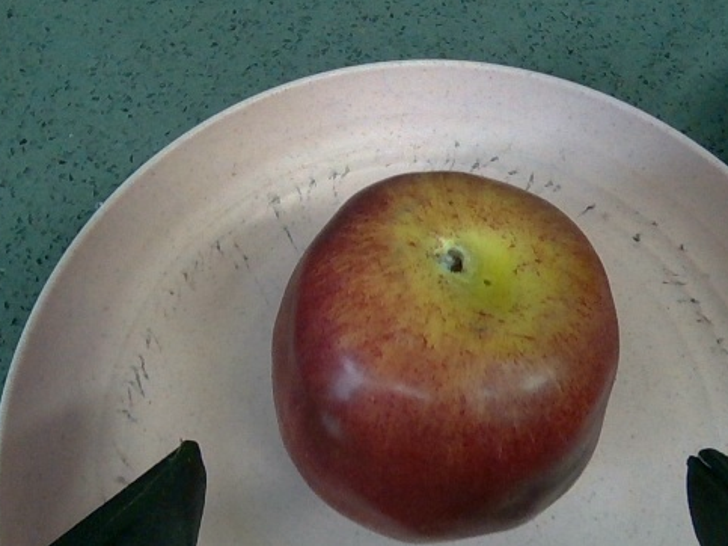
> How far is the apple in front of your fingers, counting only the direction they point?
1.3 centimetres
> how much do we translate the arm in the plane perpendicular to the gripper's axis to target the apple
0.1 centimetres to the right, 1.5 centimetres up
